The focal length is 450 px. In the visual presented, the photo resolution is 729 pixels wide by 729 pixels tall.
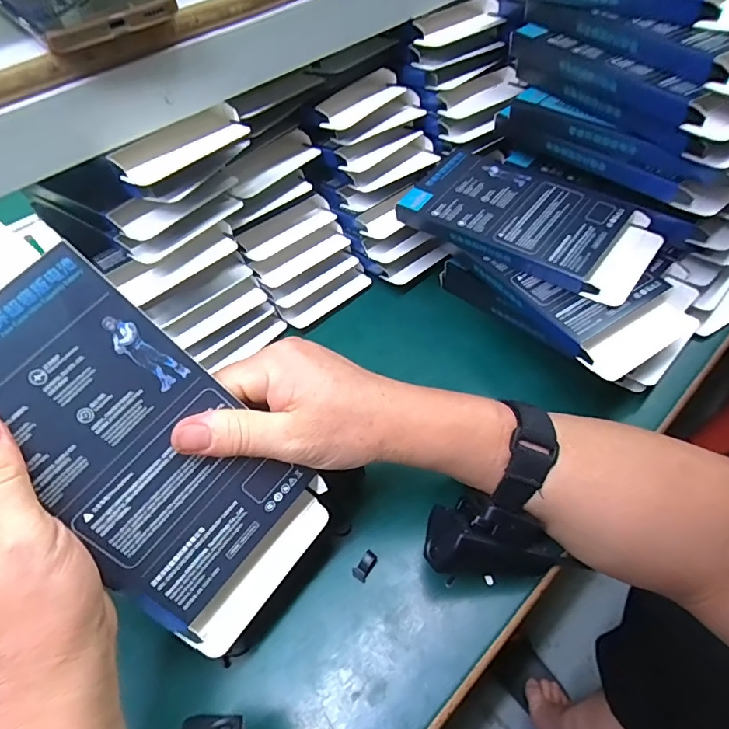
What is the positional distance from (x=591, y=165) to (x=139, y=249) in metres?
0.355

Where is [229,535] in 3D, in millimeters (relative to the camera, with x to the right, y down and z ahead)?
(-68, 87, 229)

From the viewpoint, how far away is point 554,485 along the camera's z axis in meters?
0.250

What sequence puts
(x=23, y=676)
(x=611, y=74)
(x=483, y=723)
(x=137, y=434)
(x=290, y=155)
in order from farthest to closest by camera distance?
1. (x=483, y=723)
2. (x=290, y=155)
3. (x=611, y=74)
4. (x=137, y=434)
5. (x=23, y=676)

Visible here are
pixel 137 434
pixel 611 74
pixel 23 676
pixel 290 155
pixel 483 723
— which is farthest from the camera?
pixel 483 723

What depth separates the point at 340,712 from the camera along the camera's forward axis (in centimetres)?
25.1

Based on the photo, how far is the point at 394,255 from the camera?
1.382 ft

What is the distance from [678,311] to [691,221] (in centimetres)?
7.0

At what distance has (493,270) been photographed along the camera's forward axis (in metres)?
0.357

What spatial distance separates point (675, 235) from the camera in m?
0.361

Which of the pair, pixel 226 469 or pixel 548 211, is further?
pixel 548 211

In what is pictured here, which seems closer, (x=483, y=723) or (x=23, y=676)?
(x=23, y=676)

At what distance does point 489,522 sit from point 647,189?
0.278m

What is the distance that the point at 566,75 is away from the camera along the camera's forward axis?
1.148 ft

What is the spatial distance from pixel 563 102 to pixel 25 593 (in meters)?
0.457

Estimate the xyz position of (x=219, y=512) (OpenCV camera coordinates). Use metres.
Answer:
(-0.073, 0.075, 0.229)

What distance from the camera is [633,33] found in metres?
0.314

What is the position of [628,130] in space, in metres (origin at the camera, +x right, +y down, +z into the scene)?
(0.191, -0.170, 0.328)

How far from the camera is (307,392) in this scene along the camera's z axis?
0.726 ft

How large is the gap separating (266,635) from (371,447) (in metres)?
0.148

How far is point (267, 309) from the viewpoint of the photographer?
1.351 feet

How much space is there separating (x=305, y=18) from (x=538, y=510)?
0.397 metres

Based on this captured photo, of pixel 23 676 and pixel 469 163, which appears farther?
pixel 469 163
